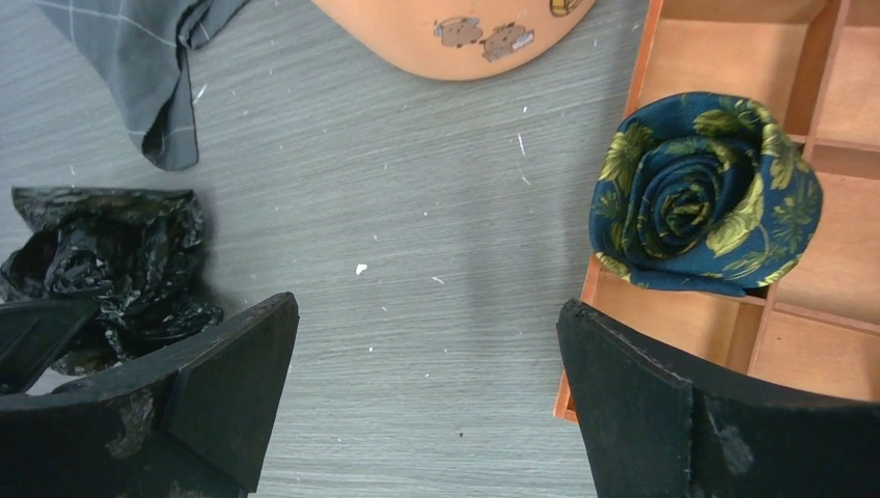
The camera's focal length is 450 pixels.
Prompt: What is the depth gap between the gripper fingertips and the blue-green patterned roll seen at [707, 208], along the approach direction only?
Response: Approximately 0.080 m.

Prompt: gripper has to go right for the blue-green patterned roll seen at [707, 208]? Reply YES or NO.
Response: YES.

